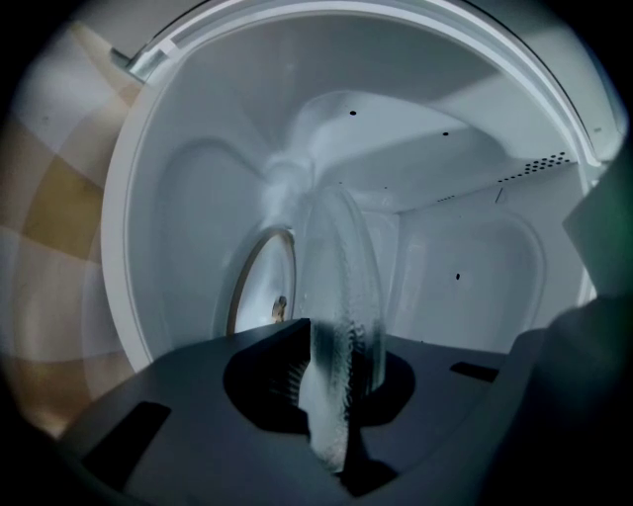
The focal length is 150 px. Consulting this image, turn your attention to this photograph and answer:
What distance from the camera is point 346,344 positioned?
0.07 metres

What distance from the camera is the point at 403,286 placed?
244 millimetres

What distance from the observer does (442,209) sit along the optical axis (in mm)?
142

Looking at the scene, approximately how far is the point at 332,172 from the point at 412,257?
0.608 ft

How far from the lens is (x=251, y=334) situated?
74 mm

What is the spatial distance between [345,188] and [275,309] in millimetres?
182

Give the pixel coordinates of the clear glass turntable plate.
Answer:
[336,286]

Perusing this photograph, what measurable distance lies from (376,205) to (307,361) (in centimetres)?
23.8

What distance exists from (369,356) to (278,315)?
110 mm

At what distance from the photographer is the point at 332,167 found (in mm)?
150

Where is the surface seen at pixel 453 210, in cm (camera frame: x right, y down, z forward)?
(14.7, -4.4, 12.4)

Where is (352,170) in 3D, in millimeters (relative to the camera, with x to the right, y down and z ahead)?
(40, -90, 152)

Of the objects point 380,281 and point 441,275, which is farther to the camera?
point 380,281

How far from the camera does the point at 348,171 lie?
0.510 feet

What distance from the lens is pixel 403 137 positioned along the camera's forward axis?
81 millimetres

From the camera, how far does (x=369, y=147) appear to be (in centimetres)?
10.6

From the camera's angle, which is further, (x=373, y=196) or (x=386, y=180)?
(x=373, y=196)

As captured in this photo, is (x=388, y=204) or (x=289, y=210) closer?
(x=289, y=210)
